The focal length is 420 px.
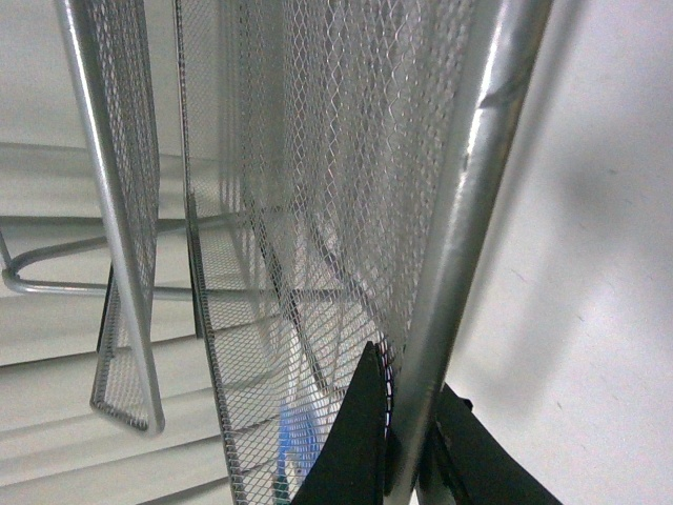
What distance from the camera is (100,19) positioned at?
0.111 m

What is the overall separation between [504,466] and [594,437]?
118 millimetres

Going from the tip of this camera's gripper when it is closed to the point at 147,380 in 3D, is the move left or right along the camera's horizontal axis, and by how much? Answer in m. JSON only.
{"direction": "left", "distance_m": 0.080}

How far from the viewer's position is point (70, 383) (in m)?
0.521

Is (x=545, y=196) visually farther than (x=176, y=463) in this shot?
No

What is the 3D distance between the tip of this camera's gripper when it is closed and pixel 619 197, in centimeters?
10.2

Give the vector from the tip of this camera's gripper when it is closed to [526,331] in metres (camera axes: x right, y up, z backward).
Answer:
(0.074, -0.010, -0.080)

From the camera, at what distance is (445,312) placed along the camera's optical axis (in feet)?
0.208

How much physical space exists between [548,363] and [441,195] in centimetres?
14.2

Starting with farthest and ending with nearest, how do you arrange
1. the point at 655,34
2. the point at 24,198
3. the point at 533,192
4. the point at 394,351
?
the point at 24,198, the point at 533,192, the point at 655,34, the point at 394,351

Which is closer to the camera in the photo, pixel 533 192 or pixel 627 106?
pixel 627 106

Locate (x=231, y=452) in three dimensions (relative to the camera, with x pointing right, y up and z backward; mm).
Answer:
(-45, -83, -177)

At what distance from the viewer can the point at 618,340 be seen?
142mm

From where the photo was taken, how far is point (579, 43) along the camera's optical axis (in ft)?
0.475

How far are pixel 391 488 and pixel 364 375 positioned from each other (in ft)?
0.071

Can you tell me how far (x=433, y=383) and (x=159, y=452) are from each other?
72.7cm

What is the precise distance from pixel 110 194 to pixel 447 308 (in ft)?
0.330

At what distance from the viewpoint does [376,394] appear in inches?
3.12

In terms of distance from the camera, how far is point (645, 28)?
0.412 ft

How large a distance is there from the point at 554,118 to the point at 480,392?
0.436 feet

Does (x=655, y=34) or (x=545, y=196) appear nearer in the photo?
(x=655, y=34)

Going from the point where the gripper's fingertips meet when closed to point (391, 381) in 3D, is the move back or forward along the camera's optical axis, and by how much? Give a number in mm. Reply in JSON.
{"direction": "back", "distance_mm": 19}

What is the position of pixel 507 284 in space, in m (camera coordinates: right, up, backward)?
(0.077, -0.012, -0.188)

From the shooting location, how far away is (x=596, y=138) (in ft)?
0.467

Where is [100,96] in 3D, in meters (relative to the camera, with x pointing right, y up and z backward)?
(-0.060, 0.041, -0.105)

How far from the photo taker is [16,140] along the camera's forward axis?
386 mm

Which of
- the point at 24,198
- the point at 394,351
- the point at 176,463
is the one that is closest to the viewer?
the point at 394,351
